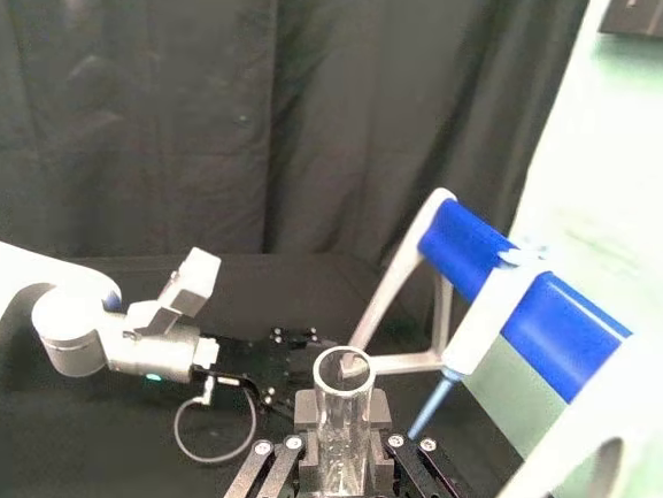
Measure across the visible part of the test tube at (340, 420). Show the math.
Physical span ≈ 1.8 cm
Edges: (317, 420), (369, 420)
Span in pixels = 369 - 317 = 52 px
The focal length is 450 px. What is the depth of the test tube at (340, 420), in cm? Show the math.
Depth = focal length * physical span / span in pixels = 450 * 1.8 / 52 = 15.6 cm
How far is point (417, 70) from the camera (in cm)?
76.0
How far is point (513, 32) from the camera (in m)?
0.722
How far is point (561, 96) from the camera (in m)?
0.780
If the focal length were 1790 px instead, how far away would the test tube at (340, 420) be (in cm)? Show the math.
Depth = focal length * physical span / span in pixels = 1790 * 1.8 / 52 = 62.0 cm
